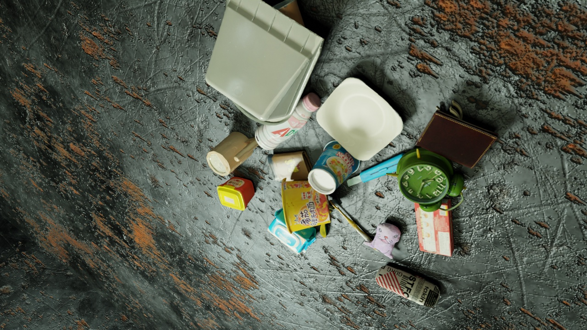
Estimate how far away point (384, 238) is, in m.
1.047
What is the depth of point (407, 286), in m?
1.070
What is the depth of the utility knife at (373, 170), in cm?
97.9
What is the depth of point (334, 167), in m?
0.932
